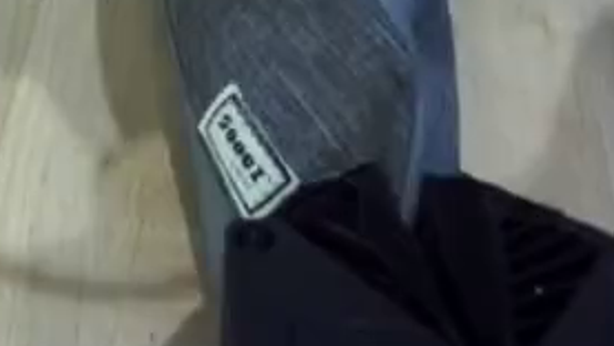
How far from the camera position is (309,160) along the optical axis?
0.736ft

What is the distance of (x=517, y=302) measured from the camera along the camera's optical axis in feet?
0.419

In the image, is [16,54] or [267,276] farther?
[16,54]

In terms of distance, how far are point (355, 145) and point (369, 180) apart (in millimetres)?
54

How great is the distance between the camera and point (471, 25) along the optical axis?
1.154ft

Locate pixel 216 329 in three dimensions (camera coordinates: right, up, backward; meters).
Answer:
(-0.029, -0.049, -0.253)

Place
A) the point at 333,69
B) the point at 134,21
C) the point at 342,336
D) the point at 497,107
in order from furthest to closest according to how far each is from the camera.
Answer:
the point at 497,107 → the point at 134,21 → the point at 333,69 → the point at 342,336

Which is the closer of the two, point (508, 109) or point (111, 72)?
point (111, 72)

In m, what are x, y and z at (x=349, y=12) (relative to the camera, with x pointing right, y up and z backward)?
(0.011, 0.042, -0.212)

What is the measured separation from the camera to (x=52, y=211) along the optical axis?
0.838 ft

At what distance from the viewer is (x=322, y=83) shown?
21.9 cm

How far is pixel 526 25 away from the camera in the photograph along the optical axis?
0.361 m

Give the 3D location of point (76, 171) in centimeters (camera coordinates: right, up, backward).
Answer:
(-7.7, 0.0, -26.5)

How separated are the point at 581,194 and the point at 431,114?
0.144 meters

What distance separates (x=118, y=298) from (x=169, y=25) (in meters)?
0.096

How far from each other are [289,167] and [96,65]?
0.331ft

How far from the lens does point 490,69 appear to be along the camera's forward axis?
0.342 meters

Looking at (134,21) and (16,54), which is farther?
(134,21)

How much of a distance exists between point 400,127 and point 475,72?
146 millimetres

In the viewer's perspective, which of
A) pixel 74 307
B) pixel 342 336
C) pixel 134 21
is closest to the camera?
pixel 342 336

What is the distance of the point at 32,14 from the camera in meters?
0.291

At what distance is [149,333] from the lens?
24.6 cm

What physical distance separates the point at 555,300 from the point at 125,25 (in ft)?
0.709
